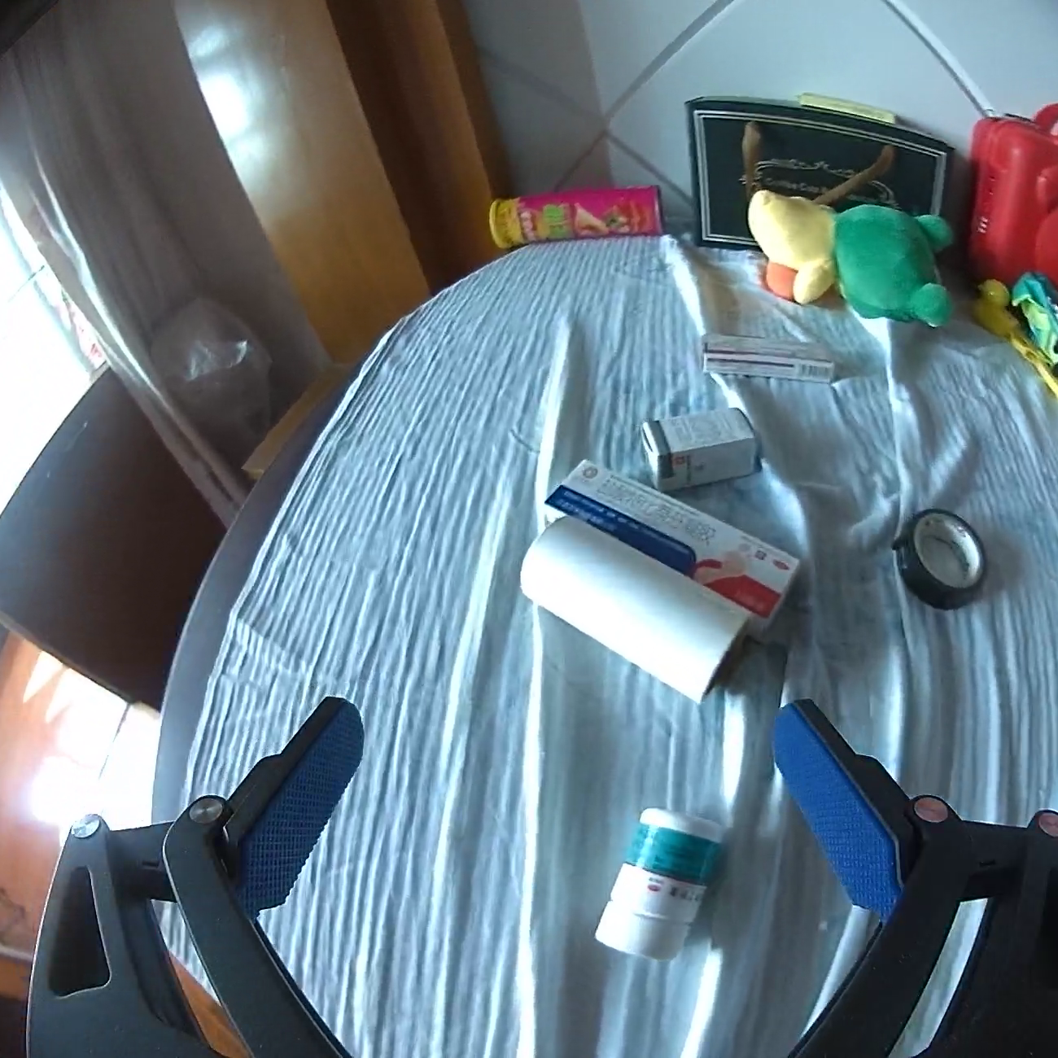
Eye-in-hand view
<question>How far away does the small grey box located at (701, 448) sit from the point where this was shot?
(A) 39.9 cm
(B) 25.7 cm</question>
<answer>B</answer>
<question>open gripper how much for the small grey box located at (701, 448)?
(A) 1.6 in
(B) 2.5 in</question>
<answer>A</answer>
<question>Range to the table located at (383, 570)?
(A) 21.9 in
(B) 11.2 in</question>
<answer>B</answer>
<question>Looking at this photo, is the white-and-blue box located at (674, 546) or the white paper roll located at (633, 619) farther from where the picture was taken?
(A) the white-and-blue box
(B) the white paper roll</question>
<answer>A</answer>
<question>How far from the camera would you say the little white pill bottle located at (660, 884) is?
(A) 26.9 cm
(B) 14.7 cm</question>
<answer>B</answer>
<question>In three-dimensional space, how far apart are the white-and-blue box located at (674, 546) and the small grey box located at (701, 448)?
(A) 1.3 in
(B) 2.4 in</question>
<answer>B</answer>
